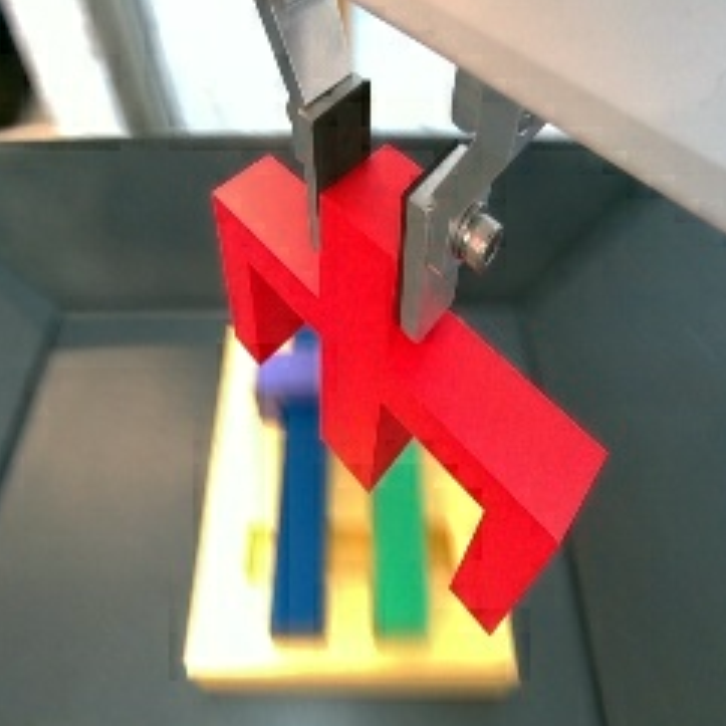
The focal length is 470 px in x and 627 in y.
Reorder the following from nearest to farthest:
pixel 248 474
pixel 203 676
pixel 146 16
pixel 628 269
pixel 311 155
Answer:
pixel 311 155
pixel 203 676
pixel 248 474
pixel 628 269
pixel 146 16

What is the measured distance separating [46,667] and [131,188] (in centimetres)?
32.0

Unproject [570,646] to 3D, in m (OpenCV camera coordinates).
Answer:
(0.168, 0.172, 0.379)

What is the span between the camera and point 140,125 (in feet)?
1.645

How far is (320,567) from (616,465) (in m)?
0.258

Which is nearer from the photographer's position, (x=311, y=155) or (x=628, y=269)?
(x=311, y=155)

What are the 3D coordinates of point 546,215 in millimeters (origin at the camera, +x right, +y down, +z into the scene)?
(181, -109, 466)

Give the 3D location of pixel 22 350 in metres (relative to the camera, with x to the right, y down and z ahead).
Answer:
(-0.360, -0.010, 0.485)

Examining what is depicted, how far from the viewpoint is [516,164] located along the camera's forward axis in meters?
0.438

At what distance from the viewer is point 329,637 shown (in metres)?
0.330

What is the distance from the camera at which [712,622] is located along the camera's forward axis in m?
0.319

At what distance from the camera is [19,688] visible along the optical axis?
361 mm

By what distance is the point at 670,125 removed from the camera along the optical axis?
0.206 feet

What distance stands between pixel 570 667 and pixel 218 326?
41.8 cm

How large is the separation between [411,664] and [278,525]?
0.117 metres

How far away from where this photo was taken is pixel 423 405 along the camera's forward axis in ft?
0.476

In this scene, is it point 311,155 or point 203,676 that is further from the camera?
point 203,676

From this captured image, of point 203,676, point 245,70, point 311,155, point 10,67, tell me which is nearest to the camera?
point 311,155

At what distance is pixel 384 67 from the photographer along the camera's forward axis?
547 millimetres

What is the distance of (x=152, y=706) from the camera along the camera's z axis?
0.356 meters

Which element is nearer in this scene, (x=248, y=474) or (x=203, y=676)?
(x=203, y=676)

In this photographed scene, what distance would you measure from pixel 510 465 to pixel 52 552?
43.2 centimetres

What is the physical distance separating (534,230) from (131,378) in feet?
1.425
